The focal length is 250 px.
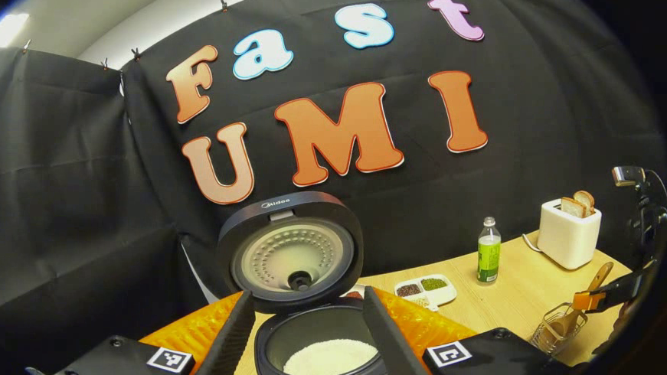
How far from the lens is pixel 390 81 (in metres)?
0.70

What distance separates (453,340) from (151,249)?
1.09 m

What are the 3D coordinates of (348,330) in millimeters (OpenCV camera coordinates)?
(40, 311, 396)

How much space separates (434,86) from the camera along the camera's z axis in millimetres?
677

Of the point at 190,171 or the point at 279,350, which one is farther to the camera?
the point at 190,171

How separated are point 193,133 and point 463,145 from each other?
99.5 centimetres

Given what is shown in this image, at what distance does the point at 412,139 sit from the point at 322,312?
59.7 centimetres

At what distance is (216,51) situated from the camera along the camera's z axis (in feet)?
2.54

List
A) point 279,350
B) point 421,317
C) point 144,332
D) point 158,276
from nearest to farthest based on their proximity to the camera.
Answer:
1. point 421,317
2. point 279,350
3. point 144,332
4. point 158,276

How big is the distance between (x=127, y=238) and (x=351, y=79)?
1.05m

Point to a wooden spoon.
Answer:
[599, 279]

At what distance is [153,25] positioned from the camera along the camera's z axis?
0.80m

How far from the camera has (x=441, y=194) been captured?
2.420 ft

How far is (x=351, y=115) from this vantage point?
73.4 centimetres

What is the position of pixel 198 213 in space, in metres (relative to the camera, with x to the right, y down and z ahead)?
(-0.595, 0.131, 0.964)

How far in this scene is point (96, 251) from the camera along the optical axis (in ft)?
1.68

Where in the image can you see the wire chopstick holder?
(550, 334)

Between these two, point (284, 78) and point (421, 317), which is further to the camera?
point (284, 78)

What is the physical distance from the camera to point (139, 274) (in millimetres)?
670
